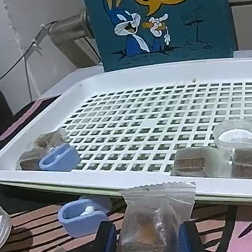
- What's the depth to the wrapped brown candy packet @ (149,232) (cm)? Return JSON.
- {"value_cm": 11.2}
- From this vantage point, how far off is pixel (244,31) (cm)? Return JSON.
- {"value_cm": 140.5}
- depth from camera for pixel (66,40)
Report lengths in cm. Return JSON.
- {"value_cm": 67.5}
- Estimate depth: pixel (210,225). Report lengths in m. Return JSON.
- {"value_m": 0.177}
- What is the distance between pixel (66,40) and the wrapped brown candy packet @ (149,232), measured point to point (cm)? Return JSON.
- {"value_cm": 64.5}
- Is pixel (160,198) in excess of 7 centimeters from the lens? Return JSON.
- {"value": true}
